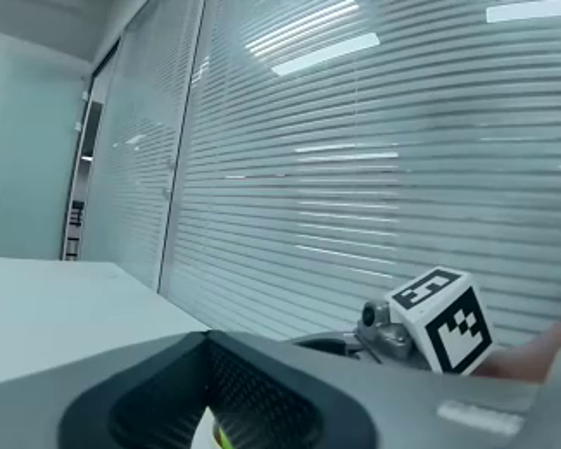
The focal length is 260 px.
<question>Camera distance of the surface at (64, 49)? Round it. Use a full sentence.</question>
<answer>From the viewpoint of this photo, the surface at (64, 49) is 1.8 m away.</answer>
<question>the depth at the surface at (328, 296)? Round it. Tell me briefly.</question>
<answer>The surface at (328, 296) is at a depth of 0.5 m.</answer>
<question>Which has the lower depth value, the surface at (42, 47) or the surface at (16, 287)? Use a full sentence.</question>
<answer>From the camera's viewpoint, the closer of the surface at (42, 47) and the surface at (16, 287) is the surface at (16, 287).</answer>
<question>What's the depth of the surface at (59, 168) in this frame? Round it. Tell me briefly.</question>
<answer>The depth at the surface at (59, 168) is 1.9 m.</answer>
